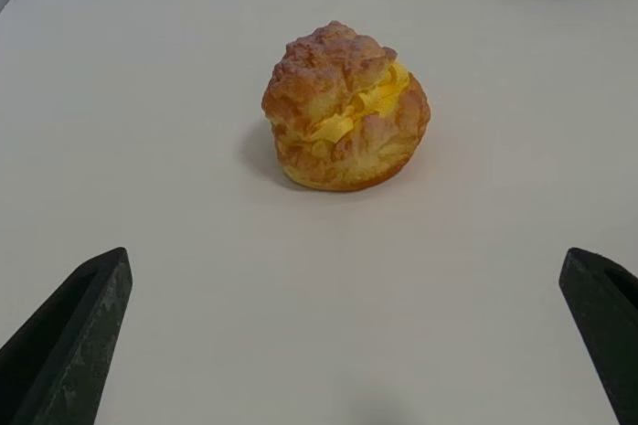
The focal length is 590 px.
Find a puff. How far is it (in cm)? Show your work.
Location: (347, 112)
Endpoints: (306, 36), (379, 182)
Size in pixels = sqrt((379 - 306)^2 + (182 - 36)^2) = 163 px
Real size: about 7.4 cm
Depth = focal length * real size / size in pixels = 590 * 7.4 / 163 = 26.8 cm
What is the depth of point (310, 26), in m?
0.412
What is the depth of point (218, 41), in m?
0.414
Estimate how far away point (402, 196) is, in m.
0.270
